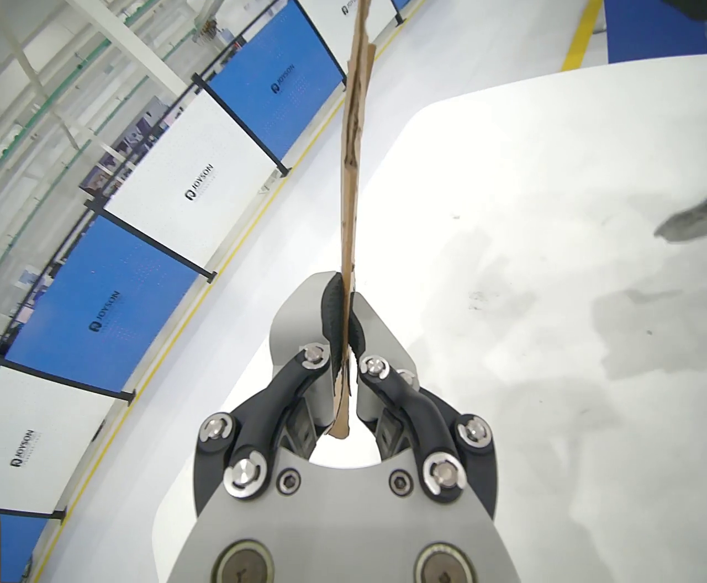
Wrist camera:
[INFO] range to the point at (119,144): 3.121 metres
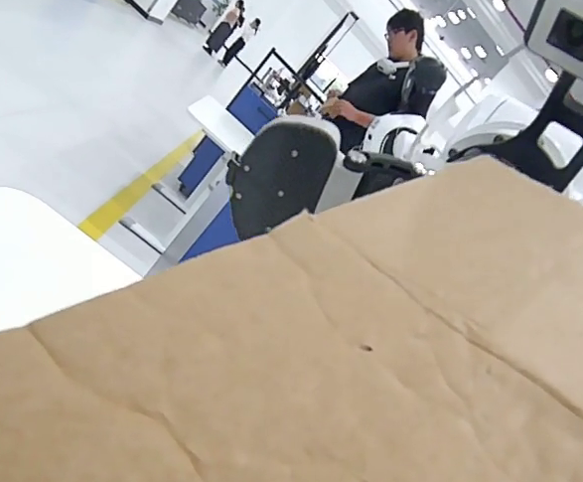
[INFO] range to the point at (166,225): 2.756 metres
